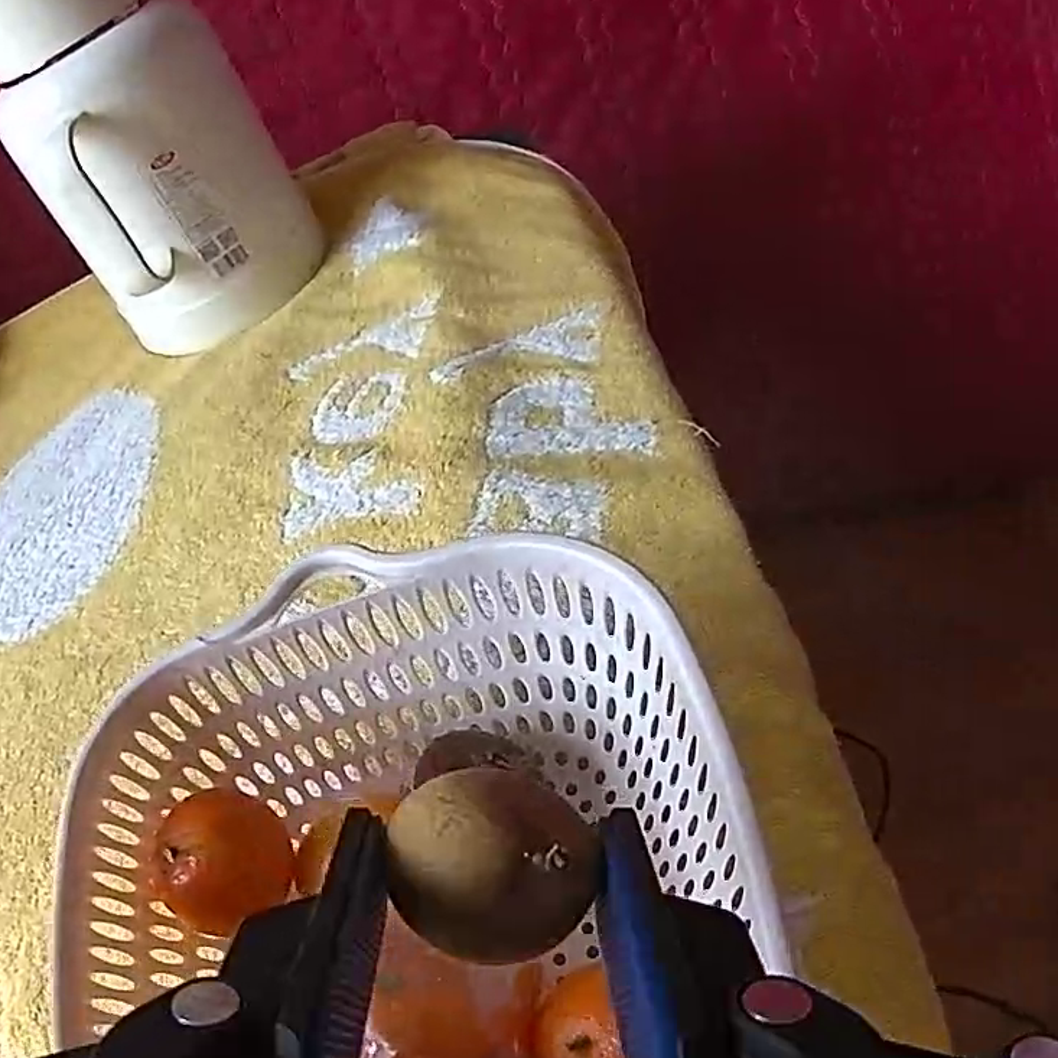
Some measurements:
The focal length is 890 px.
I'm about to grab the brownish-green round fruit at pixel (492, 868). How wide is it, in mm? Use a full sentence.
To fit around the brownish-green round fruit at pixel (492, 868), the fingers should spread 29mm.
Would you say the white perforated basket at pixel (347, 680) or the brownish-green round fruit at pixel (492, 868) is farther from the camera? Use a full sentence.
From the camera's viewpoint, the farther of the white perforated basket at pixel (347, 680) and the brownish-green round fruit at pixel (492, 868) is the white perforated basket.
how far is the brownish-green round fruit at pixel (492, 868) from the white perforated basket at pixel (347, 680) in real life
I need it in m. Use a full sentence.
In the real scene, the white perforated basket at pixel (347, 680) and the brownish-green round fruit at pixel (492, 868) are separated by 0.14m, point to point.
